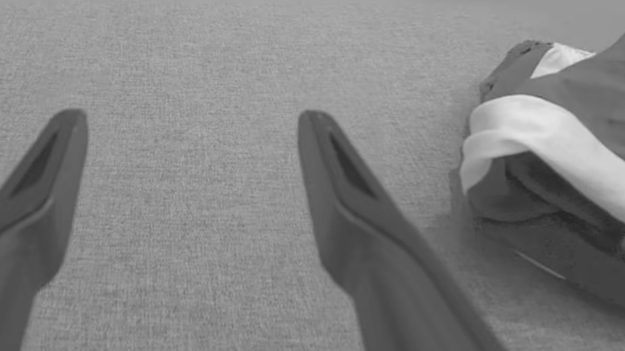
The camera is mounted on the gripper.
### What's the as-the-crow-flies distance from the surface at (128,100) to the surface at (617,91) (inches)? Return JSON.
{"estimate_in": 8}

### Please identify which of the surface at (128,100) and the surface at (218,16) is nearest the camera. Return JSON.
{"estimate": "surface at (128,100)"}

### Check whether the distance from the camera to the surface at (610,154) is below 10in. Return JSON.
{"estimate": true}

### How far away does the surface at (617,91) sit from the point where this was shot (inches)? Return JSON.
{"estimate_in": 9}

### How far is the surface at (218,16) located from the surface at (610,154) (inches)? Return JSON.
{"estimate_in": 10}

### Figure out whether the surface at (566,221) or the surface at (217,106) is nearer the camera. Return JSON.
{"estimate": "surface at (566,221)"}

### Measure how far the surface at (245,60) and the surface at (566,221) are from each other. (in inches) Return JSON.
{"estimate_in": 7}

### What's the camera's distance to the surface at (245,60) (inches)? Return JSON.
{"estimate_in": 12}

